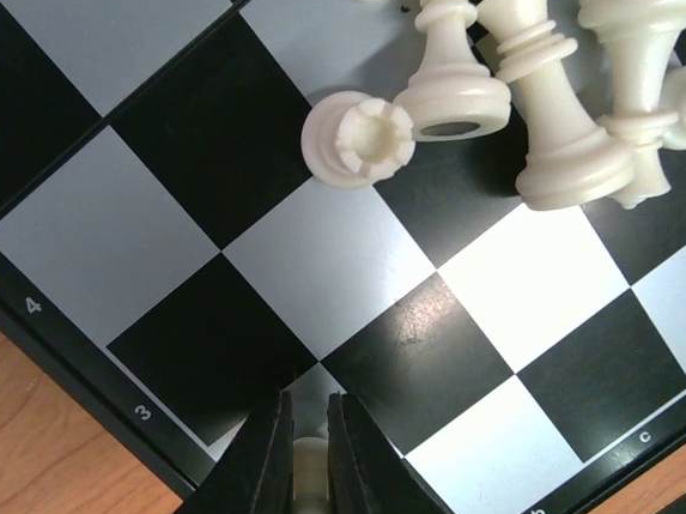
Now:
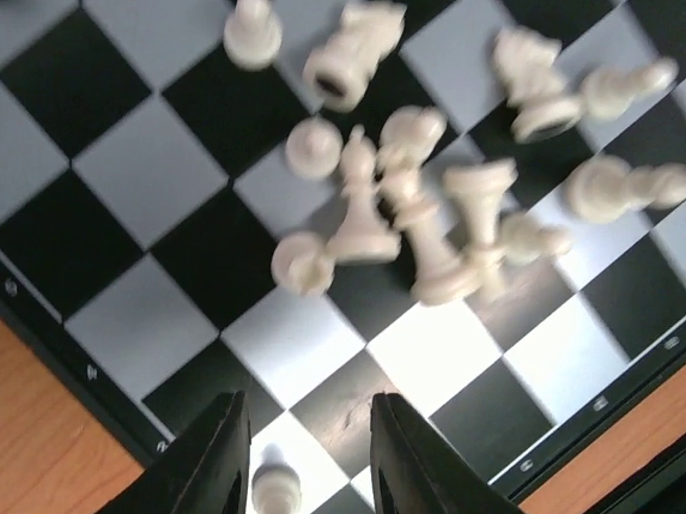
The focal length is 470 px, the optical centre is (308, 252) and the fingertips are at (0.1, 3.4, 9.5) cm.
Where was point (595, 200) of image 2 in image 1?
out of view
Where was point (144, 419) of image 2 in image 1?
[113, 373]
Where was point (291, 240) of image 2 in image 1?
[333, 102]
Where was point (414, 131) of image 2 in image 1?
out of view
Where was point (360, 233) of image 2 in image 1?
[451, 80]
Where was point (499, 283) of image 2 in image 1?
[656, 174]
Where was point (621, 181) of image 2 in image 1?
out of view
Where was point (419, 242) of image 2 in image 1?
[540, 102]
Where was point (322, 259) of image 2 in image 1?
[395, 114]
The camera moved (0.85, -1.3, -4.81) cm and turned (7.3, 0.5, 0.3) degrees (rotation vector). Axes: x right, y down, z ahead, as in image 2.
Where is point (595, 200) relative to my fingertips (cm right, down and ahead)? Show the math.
Same point in image 1: out of view, so can't triangulate
Estimated depth ≈ 14.0 cm
Right of the camera ≈ 8.7 cm
Down from the camera ≈ -1.6 cm
From the fingertips = (right, down, depth) - fingertips = (8.7, -1.6, 14.0) - (0.1, 3.4, 9.5) = (8.6, -5.0, 4.5) cm
Between the fingers? no
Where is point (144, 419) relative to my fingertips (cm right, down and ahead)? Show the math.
Same point in image 1: (113, 373)
Lens distortion: small
With the camera's turn undone = (113, 373) rotated by (-7.3, -0.5, -0.3) degrees = (101, 441)
Shift in x = 101 - 144 = -43 px
Pixels from centre = 101 - 308 = -207 px
Depth = (focal length * move right - pixels from centre * move ahead) / shift = (470 * 0.85 - (-207) * (-4.81)) / (-43) = (399.5 - 995.67) / (-43) = -596.17 / (-43) = 13.9 cm
Right of the camera = (x - centre x) * depth / focal length = (144 - 308) * 13.9 / 470 = -4.9 cm
Down from the camera = (y - centre y) * depth / focal length = (419 - 252) * 13.9 / 470 = 4.9 cm
From the fingertips = (right, down, depth) - fingertips = (-4.9, 4.9, 13.9) - (0.1, 3.4, 9.5) = (-5.0, 1.5, 4.4) cm
Between the fingers? no
